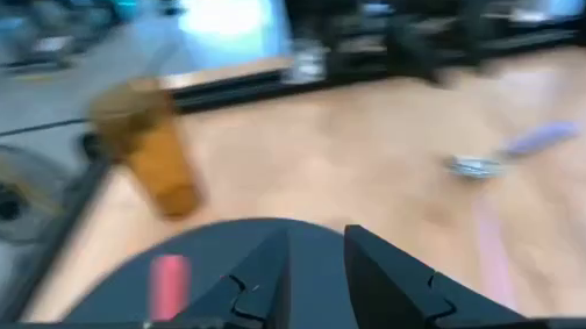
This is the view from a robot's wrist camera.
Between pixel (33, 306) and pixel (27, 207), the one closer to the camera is pixel (33, 306).
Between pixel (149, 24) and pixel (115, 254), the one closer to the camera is pixel (115, 254).
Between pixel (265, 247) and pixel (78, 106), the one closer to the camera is pixel (265, 247).
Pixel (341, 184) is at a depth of 43.9 cm.
